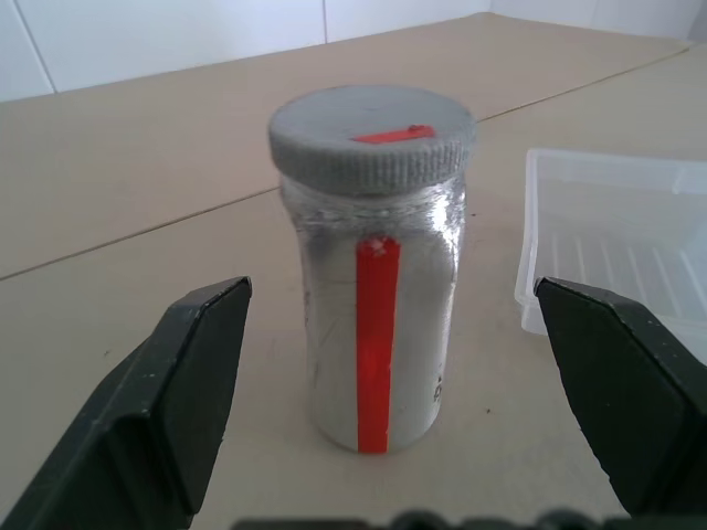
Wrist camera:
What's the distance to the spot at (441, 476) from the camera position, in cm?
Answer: 14.3cm
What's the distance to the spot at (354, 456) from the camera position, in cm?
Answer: 15.0cm
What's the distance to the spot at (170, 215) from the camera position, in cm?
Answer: 28.0cm
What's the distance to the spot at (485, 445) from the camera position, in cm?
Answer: 15.1cm
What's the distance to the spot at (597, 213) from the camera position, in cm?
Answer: 24.5cm
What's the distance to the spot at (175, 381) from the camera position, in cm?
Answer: 6.3cm
